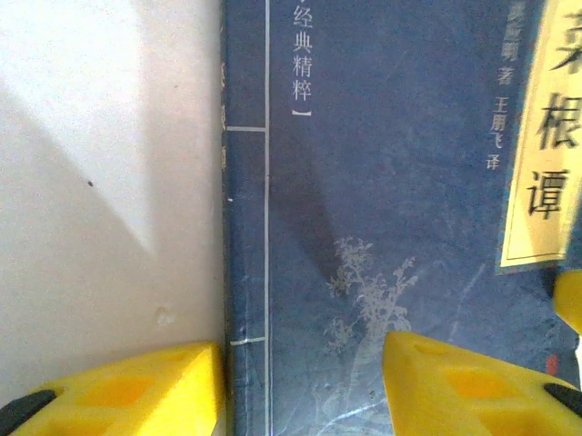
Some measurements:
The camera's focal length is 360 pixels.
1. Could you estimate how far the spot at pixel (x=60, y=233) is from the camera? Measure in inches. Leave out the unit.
2.8
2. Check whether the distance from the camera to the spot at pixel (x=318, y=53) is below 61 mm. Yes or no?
no
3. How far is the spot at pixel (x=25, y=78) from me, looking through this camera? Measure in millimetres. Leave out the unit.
66
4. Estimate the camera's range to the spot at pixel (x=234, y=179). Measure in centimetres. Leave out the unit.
7.8
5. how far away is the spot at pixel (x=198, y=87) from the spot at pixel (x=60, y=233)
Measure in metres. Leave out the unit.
0.042
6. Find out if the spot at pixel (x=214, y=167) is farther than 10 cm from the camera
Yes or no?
no
